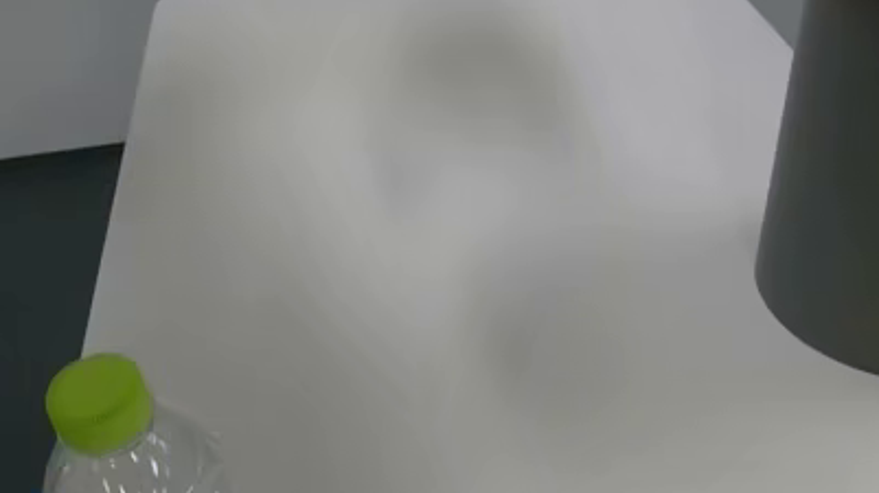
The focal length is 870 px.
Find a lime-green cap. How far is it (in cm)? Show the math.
Position in the image: (95, 402)
Endpoints: (53, 423), (146, 383)
Apparent size = sqrt((146 - 53)^2 + (423 - 383)^2) = 101 px
Physical size: about 3.0 cm
Depth = focal length * physical size / apparent size = 870 * 3.0 / 101 = 25.8 cm
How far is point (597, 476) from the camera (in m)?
0.47
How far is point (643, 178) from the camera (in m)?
0.66
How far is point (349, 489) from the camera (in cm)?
47.5
